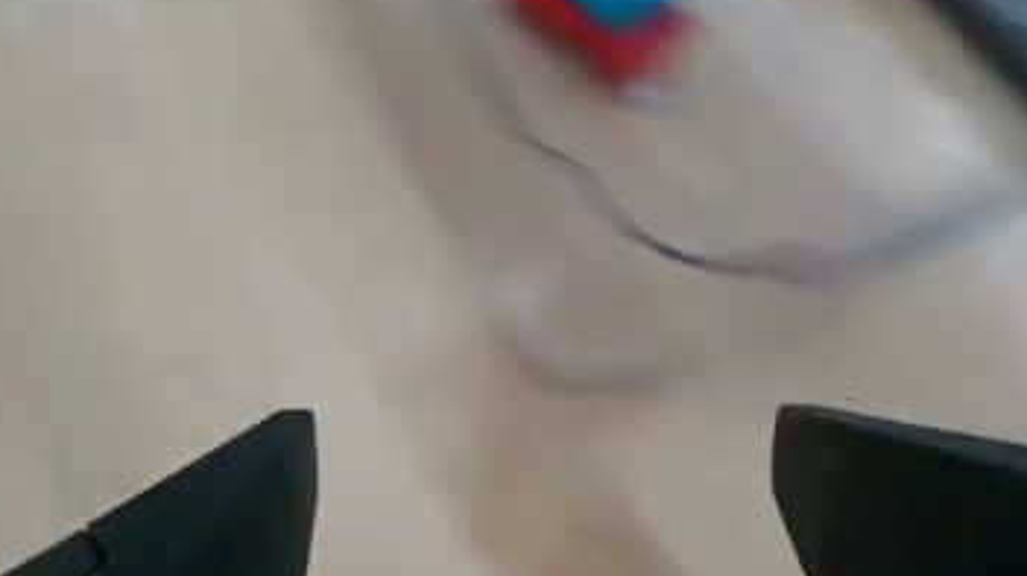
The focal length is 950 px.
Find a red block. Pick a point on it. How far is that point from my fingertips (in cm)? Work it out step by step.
Where the fingertips would meet: pixel (558, 451), depth ≈ 10.9 cm
Red block: pixel (624, 51), depth ≈ 33.3 cm
Forward = object depth - fingertip depth = 33.3 - 10.9 = 22.4 cm
Right of the fingertips ≈ 4.5 cm
Down from the fingertips ≈ -10.2 cm
Total distance = √(forward² + right² + down²) = √(22.4² + 4.5² + (-10.2)²) = 25.0 cm
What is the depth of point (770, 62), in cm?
37.1
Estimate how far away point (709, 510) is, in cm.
28.6
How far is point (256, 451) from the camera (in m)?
0.091
